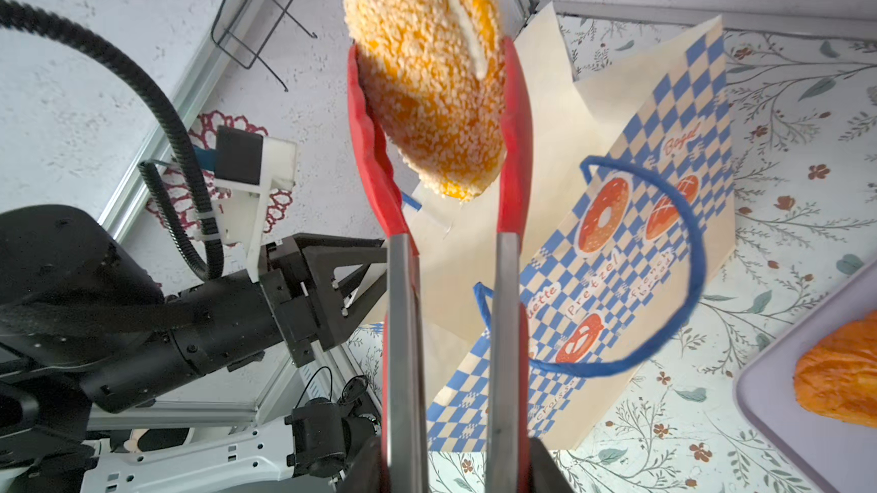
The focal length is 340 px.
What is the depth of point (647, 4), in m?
0.534
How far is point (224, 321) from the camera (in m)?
0.217
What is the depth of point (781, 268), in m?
0.342
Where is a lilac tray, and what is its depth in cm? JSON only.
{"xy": [859, 464], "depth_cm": 27.6}
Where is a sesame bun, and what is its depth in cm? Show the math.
Position in the image: (420, 14)
Edge pixels: (361, 87), (503, 76)
Span in the image = sqrt((503 - 361)**2 + (87 - 76)**2) = 142 px
Actual span ~ 5.0 cm
Depth = focal length * actual span / span in the image = 340 * 5.0 / 142 = 12.0 cm
